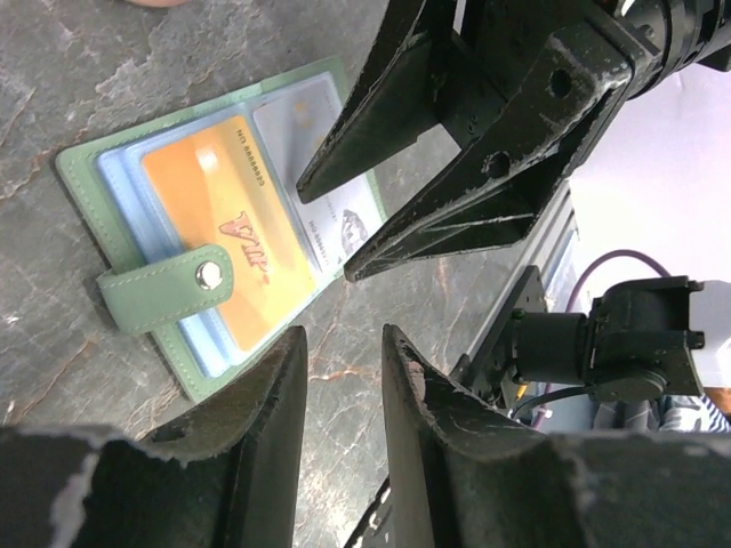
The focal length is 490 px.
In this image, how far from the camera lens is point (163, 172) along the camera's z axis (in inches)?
7.01

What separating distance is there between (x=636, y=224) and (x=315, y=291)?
56.2 centimetres

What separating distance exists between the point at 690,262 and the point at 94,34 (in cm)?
70.4

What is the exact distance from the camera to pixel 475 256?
0.418 m

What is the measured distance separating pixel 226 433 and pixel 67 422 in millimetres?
115

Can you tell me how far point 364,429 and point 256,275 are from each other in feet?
0.408

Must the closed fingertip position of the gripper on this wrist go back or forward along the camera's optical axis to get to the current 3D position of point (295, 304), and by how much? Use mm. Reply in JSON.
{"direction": "forward", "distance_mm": 80}

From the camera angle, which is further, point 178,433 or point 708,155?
point 708,155

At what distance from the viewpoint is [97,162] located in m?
0.162

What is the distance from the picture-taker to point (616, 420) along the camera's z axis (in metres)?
0.561

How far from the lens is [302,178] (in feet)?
0.718

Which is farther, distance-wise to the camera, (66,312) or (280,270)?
(280,270)

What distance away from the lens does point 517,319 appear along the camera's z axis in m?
0.447

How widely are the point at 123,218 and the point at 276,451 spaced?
0.120 meters

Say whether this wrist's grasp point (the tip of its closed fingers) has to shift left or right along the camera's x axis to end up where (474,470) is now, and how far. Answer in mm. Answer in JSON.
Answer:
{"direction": "right", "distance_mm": 17}

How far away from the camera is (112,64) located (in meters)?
0.173

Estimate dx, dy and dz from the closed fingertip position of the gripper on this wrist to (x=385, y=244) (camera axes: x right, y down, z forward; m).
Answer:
(0.015, -0.031, 0.048)

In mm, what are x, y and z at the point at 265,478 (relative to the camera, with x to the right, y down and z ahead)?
(-15, 31, 74)

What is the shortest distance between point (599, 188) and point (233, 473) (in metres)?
0.697

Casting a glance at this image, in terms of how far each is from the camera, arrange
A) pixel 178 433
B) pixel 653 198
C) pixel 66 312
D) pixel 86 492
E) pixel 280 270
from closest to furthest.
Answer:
pixel 86 492, pixel 178 433, pixel 66 312, pixel 280 270, pixel 653 198

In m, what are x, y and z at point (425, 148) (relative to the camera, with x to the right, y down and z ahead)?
(0.042, -0.089, 0.354)

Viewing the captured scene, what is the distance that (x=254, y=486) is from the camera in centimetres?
6.6

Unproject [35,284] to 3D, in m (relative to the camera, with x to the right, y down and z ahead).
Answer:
(-0.103, 0.003, 0.150)

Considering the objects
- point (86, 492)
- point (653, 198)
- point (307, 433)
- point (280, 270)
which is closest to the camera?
point (86, 492)

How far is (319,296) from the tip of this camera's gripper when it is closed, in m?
0.110

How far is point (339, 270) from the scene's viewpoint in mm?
269
